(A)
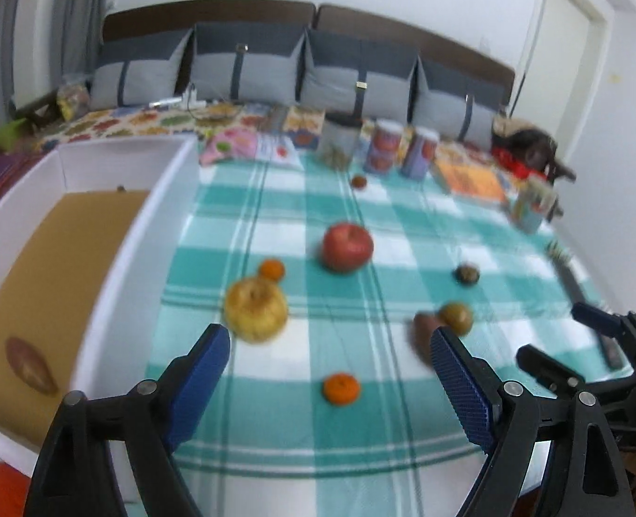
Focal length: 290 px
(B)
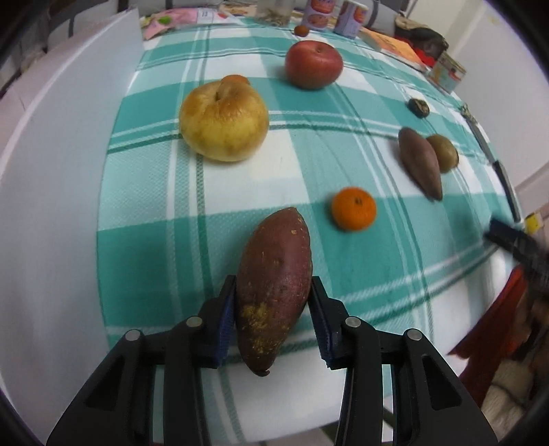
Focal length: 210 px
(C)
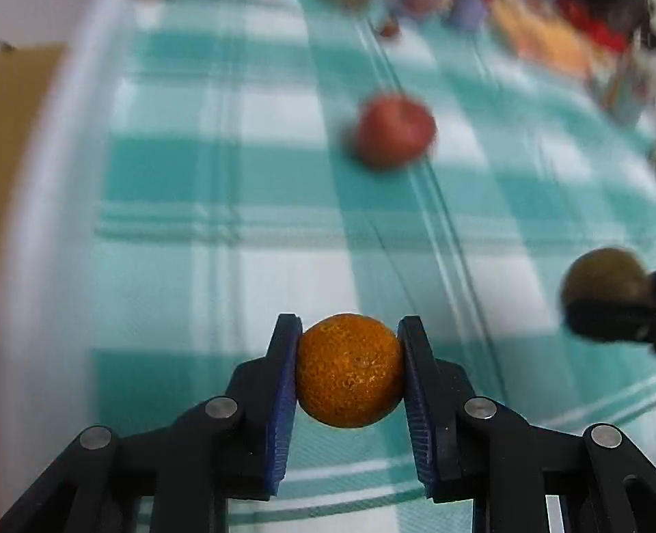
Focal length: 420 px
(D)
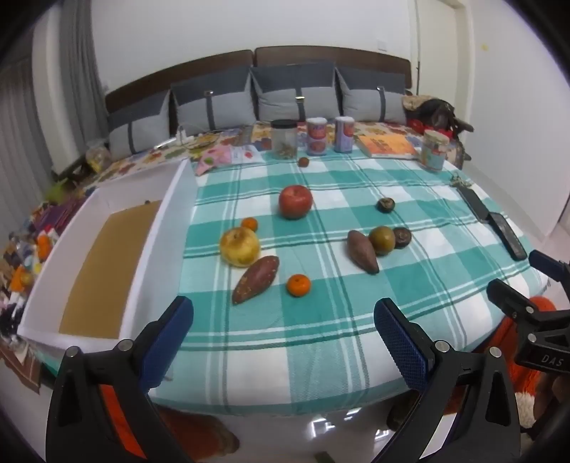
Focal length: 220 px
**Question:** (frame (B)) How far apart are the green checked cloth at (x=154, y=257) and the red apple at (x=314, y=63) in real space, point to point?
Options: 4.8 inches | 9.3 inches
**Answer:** 9.3 inches

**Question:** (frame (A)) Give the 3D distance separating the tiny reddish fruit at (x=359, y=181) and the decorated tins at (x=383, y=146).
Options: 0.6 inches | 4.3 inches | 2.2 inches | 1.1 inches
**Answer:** 4.3 inches

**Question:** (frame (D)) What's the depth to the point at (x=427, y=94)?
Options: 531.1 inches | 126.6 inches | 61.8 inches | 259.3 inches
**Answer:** 61.8 inches

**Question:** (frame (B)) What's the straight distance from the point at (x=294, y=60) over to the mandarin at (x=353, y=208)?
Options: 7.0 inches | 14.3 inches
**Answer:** 7.0 inches

